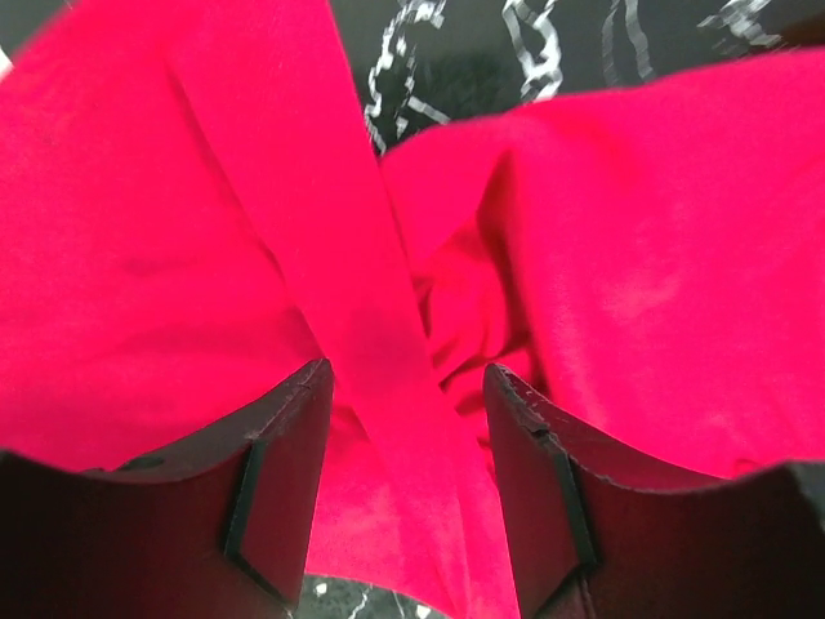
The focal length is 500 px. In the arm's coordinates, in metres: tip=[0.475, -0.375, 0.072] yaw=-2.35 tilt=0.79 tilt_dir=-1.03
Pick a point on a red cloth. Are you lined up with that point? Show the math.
Red cloth: pixel (208, 232)
Where the gripper would land if it went straight down: (382, 353)
Error right in the picture ~ -0.061 m
Error up in the picture ~ 0.044 m
Picture right, in the arm's axes = (cos(yaw), sin(yaw)) = (cos(-2.35), sin(-2.35)) = (-0.703, -0.711)
Picture up, in the arm's axes = (-sin(yaw), cos(yaw)) = (0.711, -0.703)
Move = error right * picture right + error up * picture up = -0.061 * (-0.703, -0.711) + 0.044 * (0.711, -0.703) = (0.074, 0.012) m
Target = tip + move = (0.475, -0.375) + (0.074, 0.012) = (0.549, -0.363) m
Distance to move = sqrt(0.074**2 + 0.012**2) = 0.075 m
Lined up (within 0.02 m)? 0.075 >= 0.02, so no
